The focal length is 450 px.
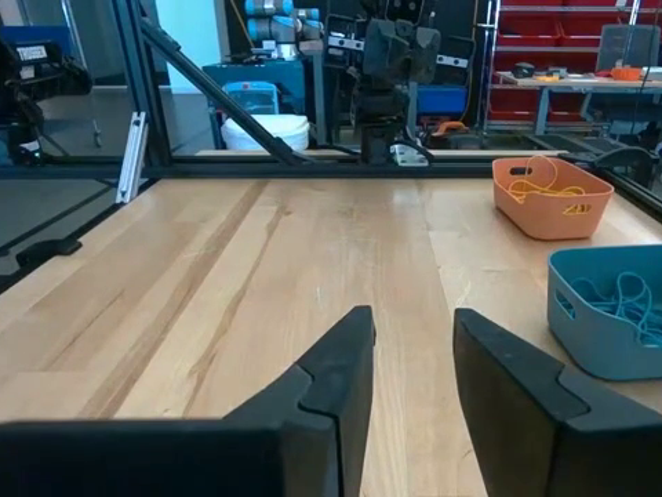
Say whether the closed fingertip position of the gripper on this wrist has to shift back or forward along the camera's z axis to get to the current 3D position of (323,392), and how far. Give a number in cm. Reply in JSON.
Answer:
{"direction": "back", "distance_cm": 4.2}

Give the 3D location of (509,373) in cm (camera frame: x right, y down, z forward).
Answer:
(2.9, 2.1, 7.1)

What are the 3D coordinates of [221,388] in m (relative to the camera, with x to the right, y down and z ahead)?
(-0.075, 0.097, 0.316)

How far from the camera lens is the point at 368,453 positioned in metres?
0.259

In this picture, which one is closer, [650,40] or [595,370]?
[595,370]

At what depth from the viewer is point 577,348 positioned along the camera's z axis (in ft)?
0.989

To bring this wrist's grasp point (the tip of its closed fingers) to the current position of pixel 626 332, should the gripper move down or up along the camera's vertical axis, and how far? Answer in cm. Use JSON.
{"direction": "down", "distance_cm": 3.4}

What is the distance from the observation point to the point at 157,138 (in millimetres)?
742

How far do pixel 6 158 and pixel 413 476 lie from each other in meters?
0.843

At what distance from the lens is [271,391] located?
0.218 feet

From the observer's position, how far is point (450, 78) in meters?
0.579

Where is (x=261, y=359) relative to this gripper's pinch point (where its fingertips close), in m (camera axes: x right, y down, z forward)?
(-0.072, 0.064, 0.234)

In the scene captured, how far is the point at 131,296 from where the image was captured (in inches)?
17.08

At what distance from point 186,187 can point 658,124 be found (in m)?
3.432

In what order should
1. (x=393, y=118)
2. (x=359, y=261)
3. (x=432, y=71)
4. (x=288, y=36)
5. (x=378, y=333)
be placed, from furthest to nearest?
1. (x=288, y=36)
2. (x=393, y=118)
3. (x=432, y=71)
4. (x=359, y=261)
5. (x=378, y=333)

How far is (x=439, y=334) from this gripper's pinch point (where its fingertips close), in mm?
262

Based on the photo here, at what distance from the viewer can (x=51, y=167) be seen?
78.8 centimetres

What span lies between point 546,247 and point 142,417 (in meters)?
0.425

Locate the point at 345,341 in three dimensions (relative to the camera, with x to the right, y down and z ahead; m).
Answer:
(0.003, 0.018, 0.085)

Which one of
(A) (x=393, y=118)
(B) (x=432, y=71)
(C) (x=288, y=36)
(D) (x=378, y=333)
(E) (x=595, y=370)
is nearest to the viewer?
(E) (x=595, y=370)

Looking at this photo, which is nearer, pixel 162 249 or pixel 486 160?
pixel 162 249

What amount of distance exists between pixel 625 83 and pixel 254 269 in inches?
113.70

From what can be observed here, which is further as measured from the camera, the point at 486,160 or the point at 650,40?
the point at 650,40

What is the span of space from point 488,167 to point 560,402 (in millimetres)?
712

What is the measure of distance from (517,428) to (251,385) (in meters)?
0.272

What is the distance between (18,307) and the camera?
0.426 meters

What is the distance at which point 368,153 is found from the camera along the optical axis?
0.726m
